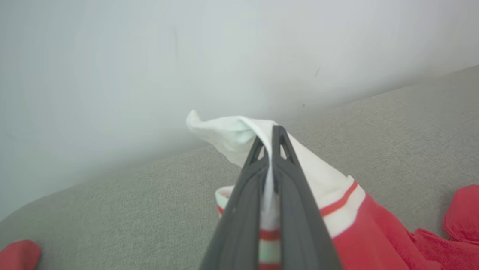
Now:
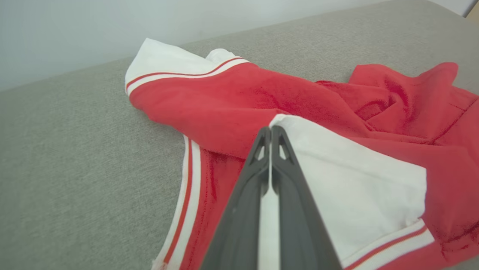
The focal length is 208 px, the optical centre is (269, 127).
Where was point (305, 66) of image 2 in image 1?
[390, 179]
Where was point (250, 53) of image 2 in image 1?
[329, 155]
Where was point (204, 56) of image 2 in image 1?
hidden
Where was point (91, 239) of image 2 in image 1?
out of view
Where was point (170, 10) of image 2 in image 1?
[246, 94]
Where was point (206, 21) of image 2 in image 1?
[276, 100]
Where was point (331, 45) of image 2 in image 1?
[414, 146]
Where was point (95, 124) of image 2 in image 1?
[189, 243]
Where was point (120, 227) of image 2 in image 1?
out of view
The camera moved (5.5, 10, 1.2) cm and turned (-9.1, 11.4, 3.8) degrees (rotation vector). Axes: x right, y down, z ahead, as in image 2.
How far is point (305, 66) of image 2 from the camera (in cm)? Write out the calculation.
Match in image 1: (390, 179)
Lens distortion: small
Corrected for the turn = (390, 179) rotated by (9.1, -11.4, -3.8) degrees = (339, 136)
Shift in y = 136 − 66 = 70 px
Pixels from centre = 136 − 127 = 9 px
Depth = (focal length × move down − pixels from centre × move ahead) / shift = (208 × 10 − 9 × 1.2) / 70 = (2080 − 10.8) / 70 = 2069.2 / 70 = 29.6 cm
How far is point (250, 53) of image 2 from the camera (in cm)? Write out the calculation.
Match in image 1: (329, 155)
Lens distortion: small
Corrected for the turn = (329, 155) rotated by (9.1, -11.4, -3.8) degrees = (286, 119)
Shift in y = 119 − 53 = 66 px
Pixels from centre = 119 − 127 = -8 px
Depth = (focal length × move down − pixels from centre × move ahead) / shift = (208 × 10 − (-8) × 1.2) / 66 = (2080 − (-9.6)) / 66 = 2089.6 / 66 = 31.7 cm
